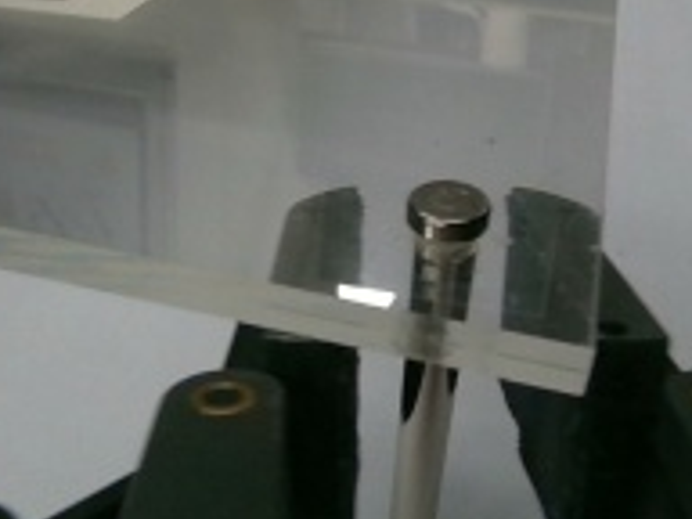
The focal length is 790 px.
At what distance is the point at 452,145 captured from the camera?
87 mm

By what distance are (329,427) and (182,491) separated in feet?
0.068

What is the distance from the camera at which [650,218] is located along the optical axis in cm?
16.2

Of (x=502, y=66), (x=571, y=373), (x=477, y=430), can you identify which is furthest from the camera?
(x=477, y=430)

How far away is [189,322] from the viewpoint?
0.152 m

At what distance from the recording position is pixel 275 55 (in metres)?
0.116

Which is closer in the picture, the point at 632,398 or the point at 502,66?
the point at 632,398

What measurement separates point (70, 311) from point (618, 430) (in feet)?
0.373

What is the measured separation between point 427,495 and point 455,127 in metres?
0.041

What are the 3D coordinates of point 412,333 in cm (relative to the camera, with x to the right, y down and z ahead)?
(0.5, 0.6, 6.1)

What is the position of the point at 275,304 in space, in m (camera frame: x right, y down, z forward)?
(-0.006, 0.004, 0.064)

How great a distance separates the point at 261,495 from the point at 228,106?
0.053 meters

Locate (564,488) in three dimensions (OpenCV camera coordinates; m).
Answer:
(0.022, 0.023, 0.078)

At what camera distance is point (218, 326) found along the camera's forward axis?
152mm

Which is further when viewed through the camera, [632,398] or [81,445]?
[81,445]

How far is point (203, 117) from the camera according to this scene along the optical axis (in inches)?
3.67

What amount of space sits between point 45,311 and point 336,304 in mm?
108

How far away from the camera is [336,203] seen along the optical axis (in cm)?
7.6

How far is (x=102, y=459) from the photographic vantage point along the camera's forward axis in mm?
134

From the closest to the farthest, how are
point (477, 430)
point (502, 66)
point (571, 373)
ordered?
point (571, 373), point (502, 66), point (477, 430)

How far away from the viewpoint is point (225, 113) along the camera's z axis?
0.308ft

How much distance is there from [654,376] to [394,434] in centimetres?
6.1

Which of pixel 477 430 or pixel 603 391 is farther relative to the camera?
pixel 477 430
